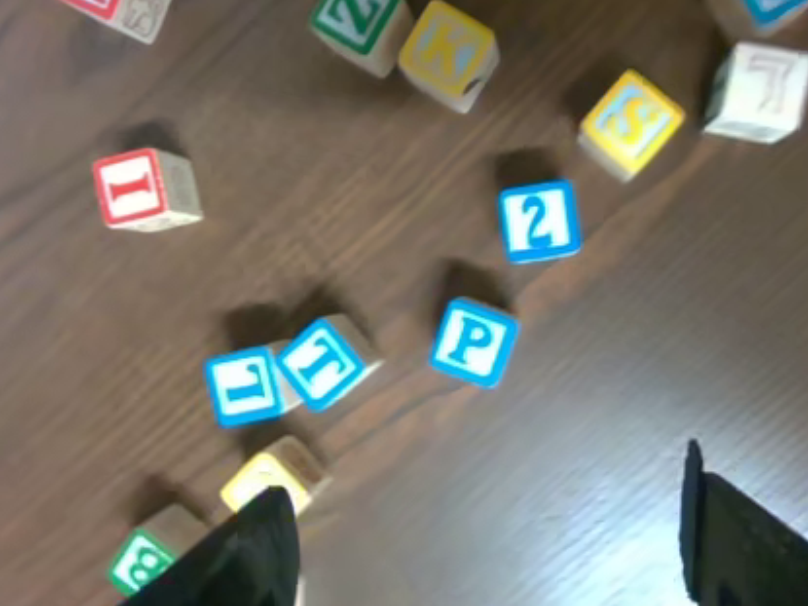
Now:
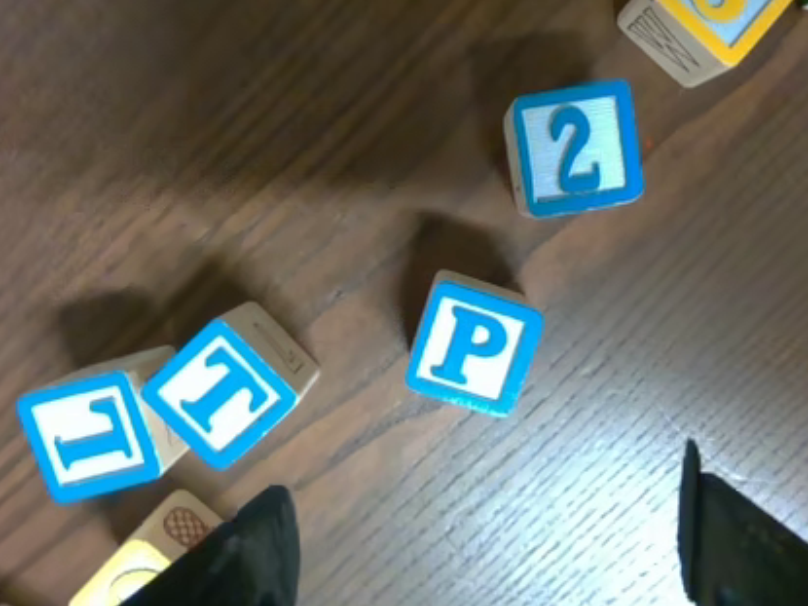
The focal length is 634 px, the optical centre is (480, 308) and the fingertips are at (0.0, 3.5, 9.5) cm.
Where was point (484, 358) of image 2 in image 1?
[479, 348]
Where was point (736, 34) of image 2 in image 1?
[638, 152]
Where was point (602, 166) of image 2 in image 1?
[554, 232]
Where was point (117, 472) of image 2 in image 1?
[258, 410]
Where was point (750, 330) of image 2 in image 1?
[675, 346]
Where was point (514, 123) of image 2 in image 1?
[501, 205]
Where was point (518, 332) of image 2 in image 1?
[503, 332]
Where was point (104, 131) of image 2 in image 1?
[262, 208]
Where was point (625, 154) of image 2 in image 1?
[570, 225]
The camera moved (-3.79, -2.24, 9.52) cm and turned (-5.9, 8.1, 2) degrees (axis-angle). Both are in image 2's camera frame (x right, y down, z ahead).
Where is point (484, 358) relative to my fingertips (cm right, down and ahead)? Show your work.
Match in image 1: (479, 348)
Lens distortion: small
With the camera's turn undone = (479, 348) rotated by (5.9, -8.1, -2) degrees = (389, 284)
Parallax in x = 389 − 484 = -95 px
Pixels from centre = 389 − 480 = -91 px
Depth = (focal length × move right − pixels from centre × move ahead) ÷ parallax = (634 × (-3.79) − (-91) × 9.52) ÷ (-95) = (-2402.86 − (-866.32)) ÷ (-95) = -1536.54 ÷ (-95) = 16.2 cm
Right of the camera = (x − centre x) × depth ÷ focal length = (484 − 480) × 16.2 ÷ 634 = 0.1 cm
Down from the camera = (y − centre y) × depth ÷ focal length = (358 − 308) × 16.2 ÷ 634 = 1.3 cm
From the fingertips = (right, down, depth) − fingertips = (0.1, 1.3, 16.2) − (0.0, 3.5, 9.5) = (0.1, -2.2, 6.7) cm
Between the fingers? no
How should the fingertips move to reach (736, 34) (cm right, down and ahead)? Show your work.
Match in image 1: (638, 152)
Lens distortion: small
With the camera's turn undone = (638, 152) rotated by (5.9, -8.1, -2) degrees = (542, 81)
Parallax in x = 542 − 736 = -194 px
Pixels from centre = 542 − 480 = 62 px
Depth = (focal length × move right − pixels from centre × move ahead) ÷ parallax = (634 × (-3.79) − 62 × 9.52) ÷ (-194) = (-2402.86 − 590.24) ÷ (-194) = -2993.1 ÷ (-194) = 15.4 cm
Right of the camera = (x − centre x) × depth ÷ focal length = (736 − 480) × 15.4 ÷ 634 = 6.2 cm
Down from the camera = (y − centre y) × depth ÷ focal length = (34 − 308) × 15.4 ÷ 634 = -6.7 cm
From the fingertips = (right, down, depth) − fingertips = (6.2, -6.7, 15.4) − (0.0, 3.5, 9.5) = (6.2, -10.2, 5.9) cm
Between the fingers? no
